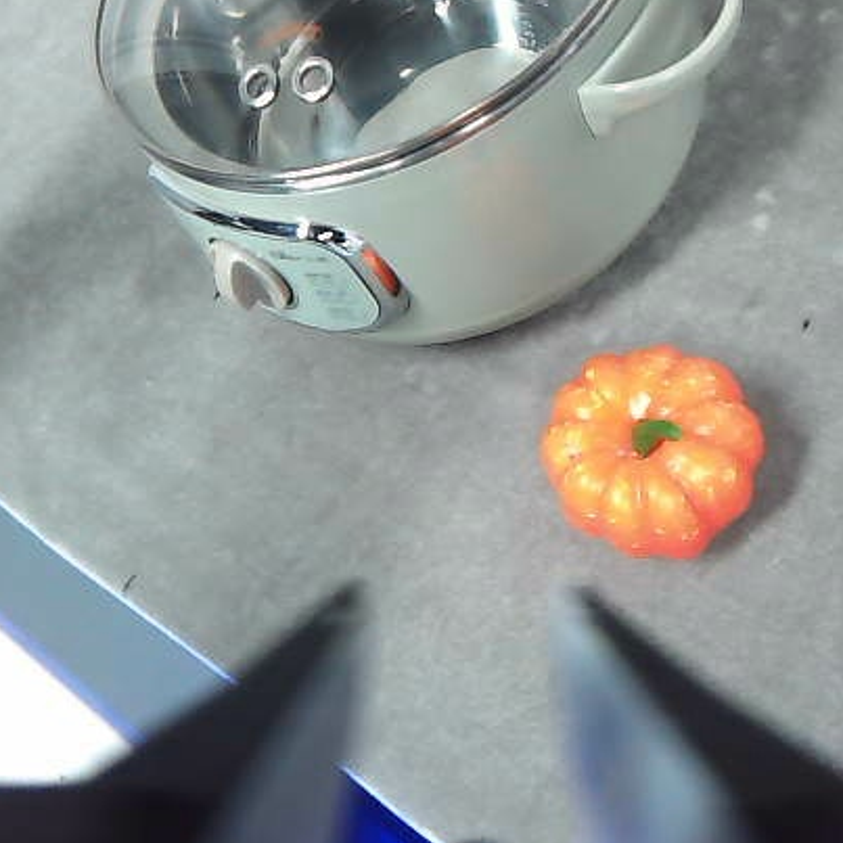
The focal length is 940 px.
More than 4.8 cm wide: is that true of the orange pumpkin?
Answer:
Yes
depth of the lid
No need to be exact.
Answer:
49 cm
